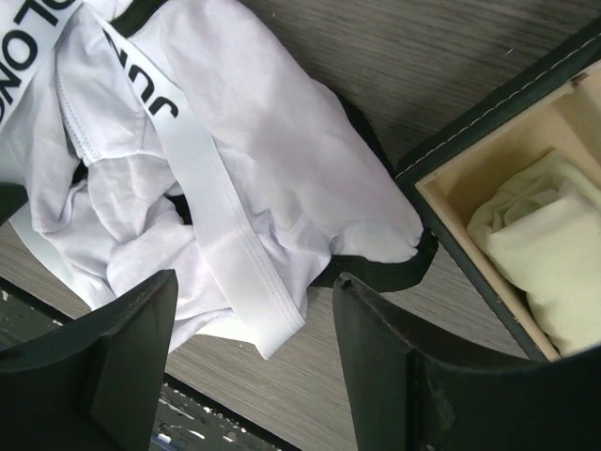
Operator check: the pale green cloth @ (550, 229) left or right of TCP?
Right
